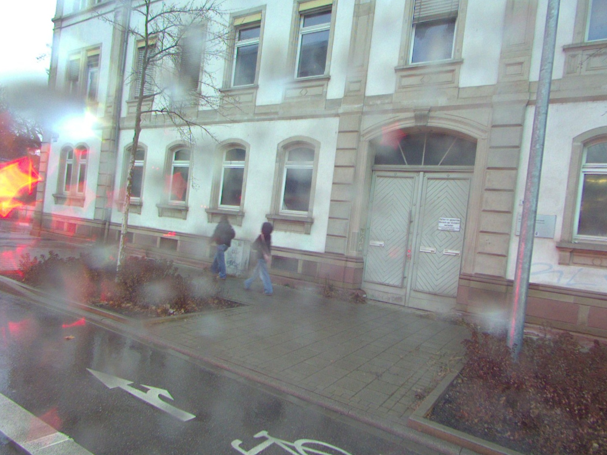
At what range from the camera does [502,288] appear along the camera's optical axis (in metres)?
7.94

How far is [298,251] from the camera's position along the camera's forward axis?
420 inches

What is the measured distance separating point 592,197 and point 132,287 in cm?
871

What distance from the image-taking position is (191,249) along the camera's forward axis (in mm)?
12834

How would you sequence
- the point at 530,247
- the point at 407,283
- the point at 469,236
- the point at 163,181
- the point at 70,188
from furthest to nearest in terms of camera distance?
1. the point at 70,188
2. the point at 163,181
3. the point at 407,283
4. the point at 469,236
5. the point at 530,247

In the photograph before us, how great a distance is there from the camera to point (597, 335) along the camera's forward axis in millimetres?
7097

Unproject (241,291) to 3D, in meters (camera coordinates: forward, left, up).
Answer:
(9.30, 1.44, -1.43)

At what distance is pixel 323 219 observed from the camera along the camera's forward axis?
10381mm

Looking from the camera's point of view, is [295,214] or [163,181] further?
[163,181]

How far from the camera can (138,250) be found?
14.3 m

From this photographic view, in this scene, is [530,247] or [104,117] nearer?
[530,247]

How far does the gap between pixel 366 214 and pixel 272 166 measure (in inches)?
122

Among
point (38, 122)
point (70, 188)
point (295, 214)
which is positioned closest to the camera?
point (295, 214)

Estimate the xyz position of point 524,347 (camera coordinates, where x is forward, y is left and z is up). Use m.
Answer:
(5.01, -2.81, -1.47)

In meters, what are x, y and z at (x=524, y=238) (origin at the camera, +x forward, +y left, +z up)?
(7.91, -4.40, -0.20)

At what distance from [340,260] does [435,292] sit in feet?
7.70

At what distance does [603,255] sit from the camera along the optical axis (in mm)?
7172

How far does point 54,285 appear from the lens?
7585mm

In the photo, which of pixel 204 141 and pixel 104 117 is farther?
pixel 104 117

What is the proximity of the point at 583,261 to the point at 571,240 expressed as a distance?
0.41 m

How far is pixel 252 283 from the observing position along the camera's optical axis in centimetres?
937

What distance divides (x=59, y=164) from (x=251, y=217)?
10810mm

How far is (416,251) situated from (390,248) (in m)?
0.65
